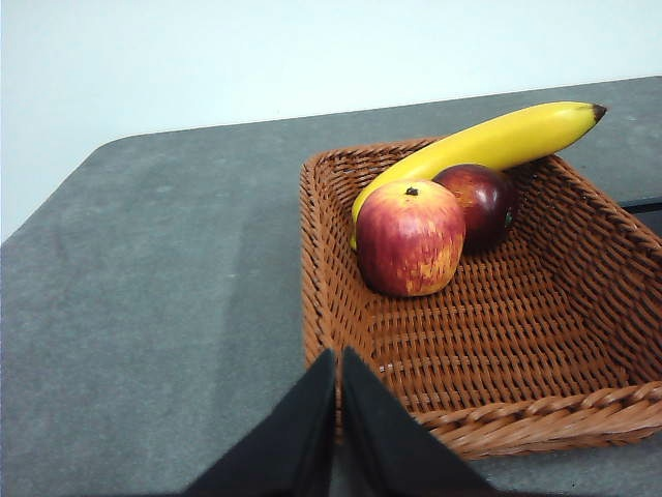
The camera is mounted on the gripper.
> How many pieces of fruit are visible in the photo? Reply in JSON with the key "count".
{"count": 3}
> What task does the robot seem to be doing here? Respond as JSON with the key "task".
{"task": "picking fruit from or placing fruit into a woven basket"}
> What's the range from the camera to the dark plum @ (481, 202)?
318 mm
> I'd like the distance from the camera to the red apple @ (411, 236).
274 mm
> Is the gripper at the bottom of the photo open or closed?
The gripper is closed or very nearly closed.
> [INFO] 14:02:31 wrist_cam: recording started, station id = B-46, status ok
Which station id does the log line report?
The station id is B-46.
